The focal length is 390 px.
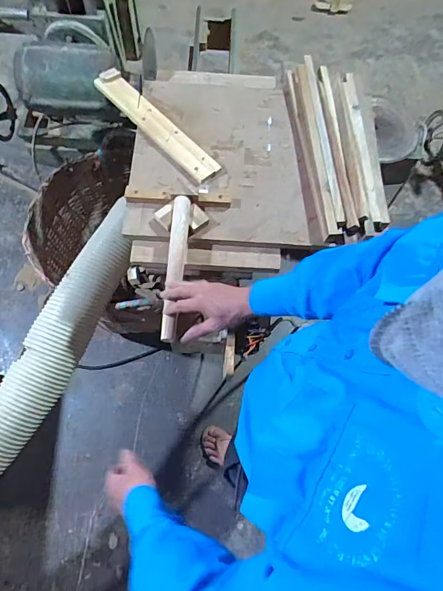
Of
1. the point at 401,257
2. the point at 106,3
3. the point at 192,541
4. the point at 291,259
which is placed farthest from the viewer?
the point at 106,3

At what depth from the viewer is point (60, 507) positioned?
1.409 metres

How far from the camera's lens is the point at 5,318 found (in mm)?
1687

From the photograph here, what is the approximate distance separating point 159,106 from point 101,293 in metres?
0.522

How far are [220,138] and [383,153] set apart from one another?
0.789 metres

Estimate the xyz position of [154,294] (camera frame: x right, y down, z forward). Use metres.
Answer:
(-0.281, -0.006, 1.611)

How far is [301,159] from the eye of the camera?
0.977 metres

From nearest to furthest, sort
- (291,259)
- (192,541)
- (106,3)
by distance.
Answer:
(192,541) → (291,259) → (106,3)

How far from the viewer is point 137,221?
0.885 m

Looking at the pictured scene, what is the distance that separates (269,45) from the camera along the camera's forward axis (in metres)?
2.475

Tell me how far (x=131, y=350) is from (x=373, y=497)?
148.8cm

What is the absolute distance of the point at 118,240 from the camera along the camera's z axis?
1.117m

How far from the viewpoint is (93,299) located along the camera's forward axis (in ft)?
3.434

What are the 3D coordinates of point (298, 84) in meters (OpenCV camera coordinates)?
(0.201, -0.555, 1.012)

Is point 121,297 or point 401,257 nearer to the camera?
point 401,257

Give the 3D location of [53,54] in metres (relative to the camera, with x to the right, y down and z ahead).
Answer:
(-0.476, -0.683, 1.091)

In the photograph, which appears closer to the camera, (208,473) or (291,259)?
(291,259)

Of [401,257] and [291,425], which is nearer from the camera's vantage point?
[291,425]

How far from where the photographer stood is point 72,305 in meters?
1.014

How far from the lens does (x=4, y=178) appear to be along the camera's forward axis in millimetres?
1982

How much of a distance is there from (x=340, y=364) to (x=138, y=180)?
28.20 inches

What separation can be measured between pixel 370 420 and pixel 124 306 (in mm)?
895

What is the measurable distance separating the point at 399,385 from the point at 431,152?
1.650 meters
